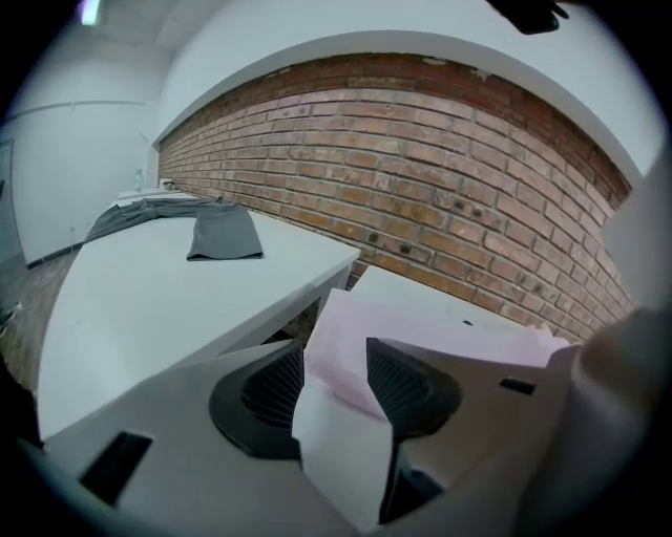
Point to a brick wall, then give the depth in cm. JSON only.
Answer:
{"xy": [441, 189], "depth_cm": 36.7}

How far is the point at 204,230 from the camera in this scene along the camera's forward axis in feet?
0.964

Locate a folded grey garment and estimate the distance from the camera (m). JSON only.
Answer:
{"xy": [223, 233], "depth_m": 0.305}

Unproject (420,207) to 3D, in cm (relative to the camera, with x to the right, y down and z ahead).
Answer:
(24.1, -16.8, 40.5)

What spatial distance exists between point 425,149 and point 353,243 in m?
0.361

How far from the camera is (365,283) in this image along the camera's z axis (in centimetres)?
25.7

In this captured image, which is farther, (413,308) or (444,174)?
(444,174)

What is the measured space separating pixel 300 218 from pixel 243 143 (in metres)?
0.515

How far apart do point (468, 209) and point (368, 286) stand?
1.258 feet

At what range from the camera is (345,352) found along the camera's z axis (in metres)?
0.131

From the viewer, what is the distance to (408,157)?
37.5 centimetres

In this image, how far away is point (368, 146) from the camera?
0.407 metres

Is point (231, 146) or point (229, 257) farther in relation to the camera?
point (231, 146)

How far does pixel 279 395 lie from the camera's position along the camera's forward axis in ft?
0.215

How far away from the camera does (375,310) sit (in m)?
0.172

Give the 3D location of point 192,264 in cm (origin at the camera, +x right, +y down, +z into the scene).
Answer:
(-21.3, -0.2, 19.0)

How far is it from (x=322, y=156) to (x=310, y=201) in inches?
6.36

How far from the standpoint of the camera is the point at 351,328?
15.6cm

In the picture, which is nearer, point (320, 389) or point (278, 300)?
point (320, 389)
